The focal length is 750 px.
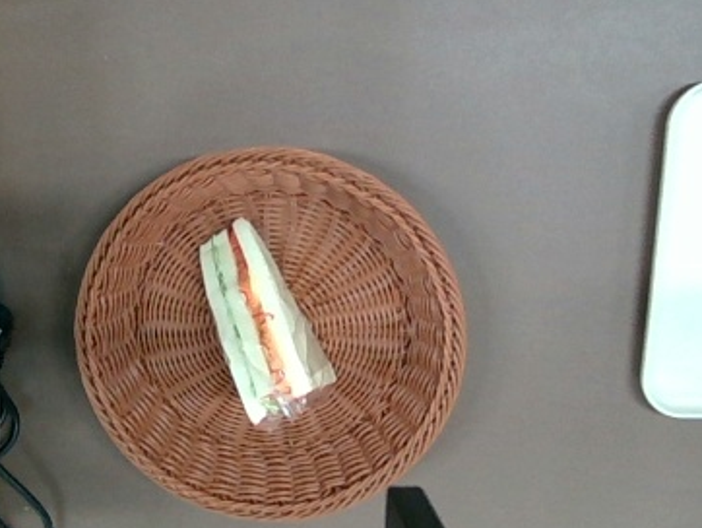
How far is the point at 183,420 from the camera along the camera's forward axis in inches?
24.23

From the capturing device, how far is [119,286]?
570 millimetres

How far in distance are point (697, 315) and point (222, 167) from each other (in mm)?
391

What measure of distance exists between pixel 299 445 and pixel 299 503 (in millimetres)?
48

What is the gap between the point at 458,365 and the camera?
0.571m

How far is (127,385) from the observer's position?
589 millimetres

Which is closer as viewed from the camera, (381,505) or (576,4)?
(576,4)

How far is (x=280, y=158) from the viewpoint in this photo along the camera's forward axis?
531 millimetres

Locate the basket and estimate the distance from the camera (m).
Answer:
[415, 354], 0.599 m

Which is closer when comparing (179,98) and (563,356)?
(179,98)

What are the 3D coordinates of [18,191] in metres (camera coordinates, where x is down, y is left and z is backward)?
(-0.059, 0.269, -0.581)

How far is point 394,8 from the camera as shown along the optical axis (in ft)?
1.846

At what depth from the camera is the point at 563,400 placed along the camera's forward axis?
2.112 feet

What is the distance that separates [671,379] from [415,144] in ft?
0.924

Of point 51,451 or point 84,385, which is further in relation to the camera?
point 51,451

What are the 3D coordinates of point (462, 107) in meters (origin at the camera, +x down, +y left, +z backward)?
(-0.119, -0.083, -0.582)

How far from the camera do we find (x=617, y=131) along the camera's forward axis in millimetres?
592

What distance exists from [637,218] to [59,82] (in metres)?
0.462
